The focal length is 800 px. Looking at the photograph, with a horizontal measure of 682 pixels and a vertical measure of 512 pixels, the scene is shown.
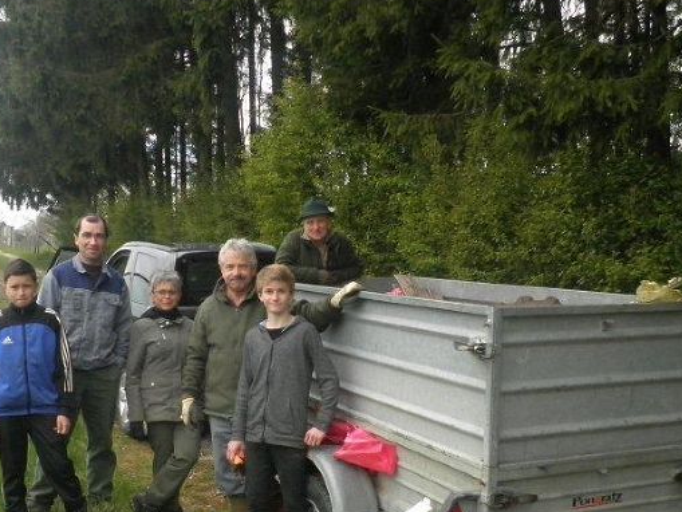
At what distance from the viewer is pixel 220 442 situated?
468 centimetres

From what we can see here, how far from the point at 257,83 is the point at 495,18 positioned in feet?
40.0

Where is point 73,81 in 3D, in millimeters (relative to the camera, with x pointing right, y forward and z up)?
(-6147, 18313, 3997)

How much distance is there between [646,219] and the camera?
20.7ft

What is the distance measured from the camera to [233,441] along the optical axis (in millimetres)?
4260

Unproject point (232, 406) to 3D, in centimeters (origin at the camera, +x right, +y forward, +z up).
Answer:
(-63, 457, -87)

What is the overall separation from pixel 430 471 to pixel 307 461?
2.75 ft

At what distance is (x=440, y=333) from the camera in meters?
3.64

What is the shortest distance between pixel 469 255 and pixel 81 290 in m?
3.85

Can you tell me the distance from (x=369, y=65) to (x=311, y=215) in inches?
193

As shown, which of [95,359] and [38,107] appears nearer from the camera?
[95,359]

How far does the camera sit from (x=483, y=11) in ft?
25.8

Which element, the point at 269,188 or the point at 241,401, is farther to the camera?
the point at 269,188

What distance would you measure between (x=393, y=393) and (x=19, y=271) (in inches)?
90.5

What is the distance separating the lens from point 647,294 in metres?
4.04

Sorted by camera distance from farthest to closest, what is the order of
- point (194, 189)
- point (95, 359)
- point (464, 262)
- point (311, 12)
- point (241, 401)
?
point (194, 189), point (311, 12), point (464, 262), point (95, 359), point (241, 401)

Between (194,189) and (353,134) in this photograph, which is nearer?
(353,134)

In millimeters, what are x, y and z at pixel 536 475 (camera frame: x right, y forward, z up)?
(822, 3432, -929)

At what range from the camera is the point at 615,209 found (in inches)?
257

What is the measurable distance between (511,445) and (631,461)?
681 mm

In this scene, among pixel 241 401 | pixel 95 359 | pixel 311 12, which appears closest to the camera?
pixel 241 401

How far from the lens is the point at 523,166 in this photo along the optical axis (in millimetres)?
7236

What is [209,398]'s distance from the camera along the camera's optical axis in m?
4.65
